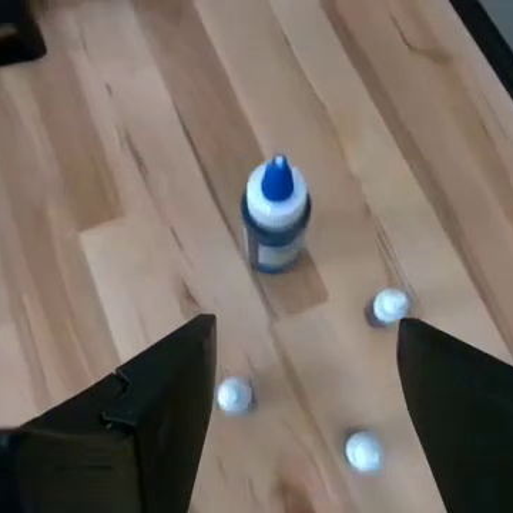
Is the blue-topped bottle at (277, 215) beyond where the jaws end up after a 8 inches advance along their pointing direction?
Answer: no
